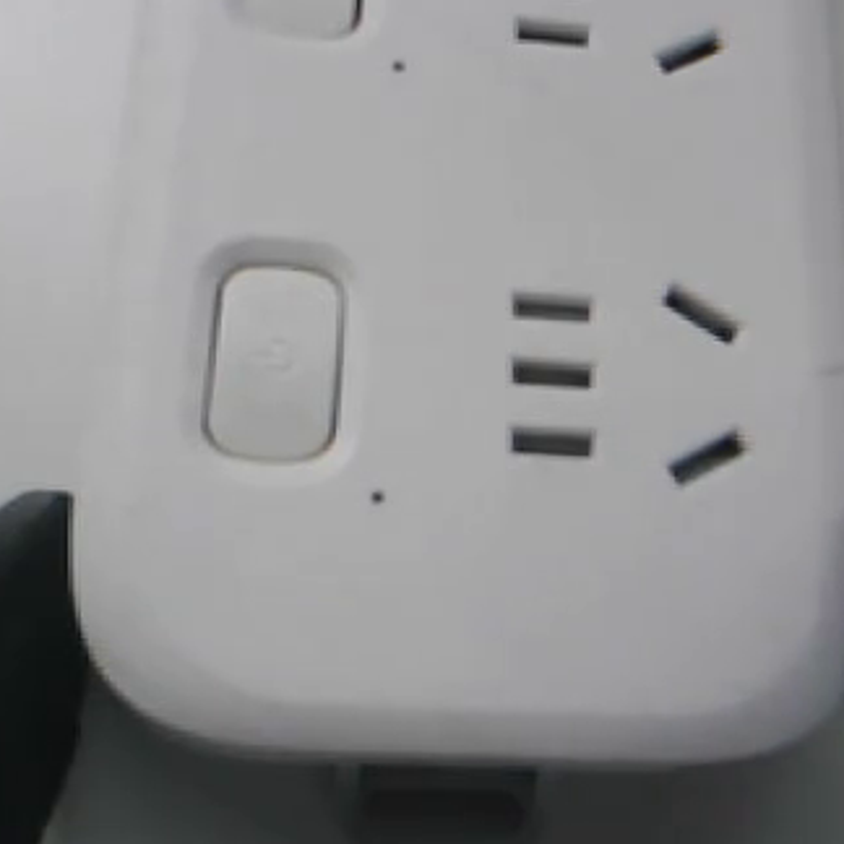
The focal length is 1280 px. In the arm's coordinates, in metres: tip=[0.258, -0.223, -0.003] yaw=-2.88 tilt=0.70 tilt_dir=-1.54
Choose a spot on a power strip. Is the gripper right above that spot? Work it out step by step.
Power strip: pixel (478, 438)
Going straight down, the gripper lands at: (477, 629)
Error right in the picture ≈ -0.002 m
Error up in the picture ≈ 0.016 m
Picture right, in the arm's axes = (cos(yaw), sin(yaw)) = (cos(-2.88), sin(-2.88)) = (-0.966, -0.259)
Picture up, in the arm's axes = (-sin(yaw), cos(yaw)) = (0.259, -0.966)
Move = error right × picture right + error up × picture up = -0.002 × (-0.966, -0.259) + 0.016 × (0.259, -0.966) = (0.006, -0.015) m
Goal = tip + move = (0.258, -0.223) + (0.006, -0.015) = (0.264, -0.238) m
Length of the move = √(0.006² + (-0.015)²) = 0.016 m
Lined up (within 0.02 m)? 0.016 < 0.02, so yes
